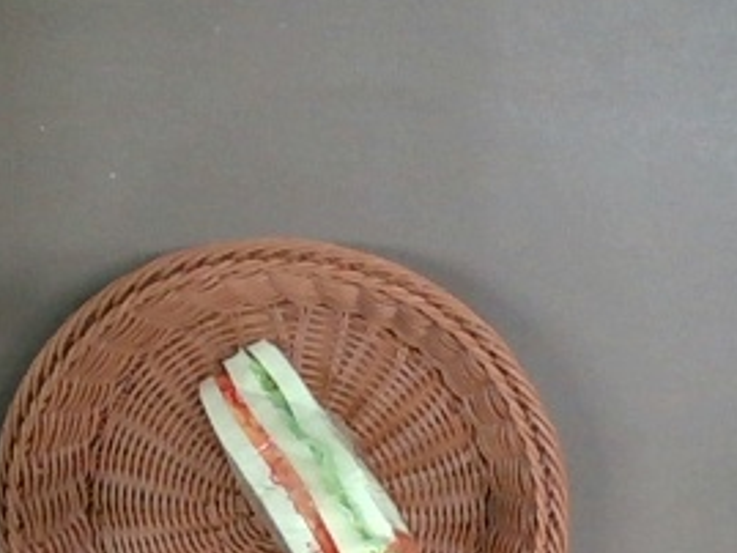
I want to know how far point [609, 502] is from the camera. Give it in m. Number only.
0.580

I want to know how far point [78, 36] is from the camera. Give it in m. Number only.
0.558

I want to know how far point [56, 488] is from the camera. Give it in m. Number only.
0.553

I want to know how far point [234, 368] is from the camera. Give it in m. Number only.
0.543

